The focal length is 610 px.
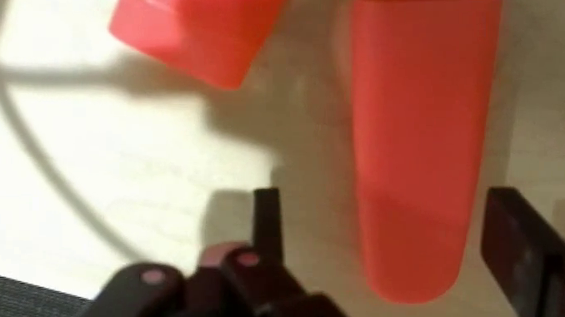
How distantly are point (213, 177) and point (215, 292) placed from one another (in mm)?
92

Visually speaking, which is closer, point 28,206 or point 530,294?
point 530,294

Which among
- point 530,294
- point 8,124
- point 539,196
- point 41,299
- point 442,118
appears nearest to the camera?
point 530,294

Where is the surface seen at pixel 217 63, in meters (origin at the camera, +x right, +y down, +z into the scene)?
(-0.018, -0.026, 0.170)

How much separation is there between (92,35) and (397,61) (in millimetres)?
92

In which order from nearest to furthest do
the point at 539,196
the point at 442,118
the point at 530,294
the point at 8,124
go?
the point at 530,294, the point at 442,118, the point at 8,124, the point at 539,196

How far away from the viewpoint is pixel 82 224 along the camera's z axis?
0.21m

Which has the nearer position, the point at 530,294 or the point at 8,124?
the point at 530,294

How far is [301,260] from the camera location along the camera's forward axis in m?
0.23

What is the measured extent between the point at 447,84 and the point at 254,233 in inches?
2.87

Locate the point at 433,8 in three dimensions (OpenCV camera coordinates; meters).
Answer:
(0.040, -0.040, 0.163)

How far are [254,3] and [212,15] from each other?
12 mm

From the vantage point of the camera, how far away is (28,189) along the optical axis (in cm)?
20.8

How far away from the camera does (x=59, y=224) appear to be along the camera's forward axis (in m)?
0.21

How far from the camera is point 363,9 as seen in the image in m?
0.17

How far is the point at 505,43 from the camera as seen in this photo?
7.61 inches

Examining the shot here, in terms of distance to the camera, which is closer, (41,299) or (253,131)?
(253,131)

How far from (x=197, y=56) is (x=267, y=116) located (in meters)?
0.04

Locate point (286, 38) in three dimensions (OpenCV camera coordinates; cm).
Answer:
(0.1, -3.7, 19.0)

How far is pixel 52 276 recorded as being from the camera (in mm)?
223

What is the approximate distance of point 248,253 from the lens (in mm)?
125

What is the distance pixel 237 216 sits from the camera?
216mm

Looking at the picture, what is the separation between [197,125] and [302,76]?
1.49 inches
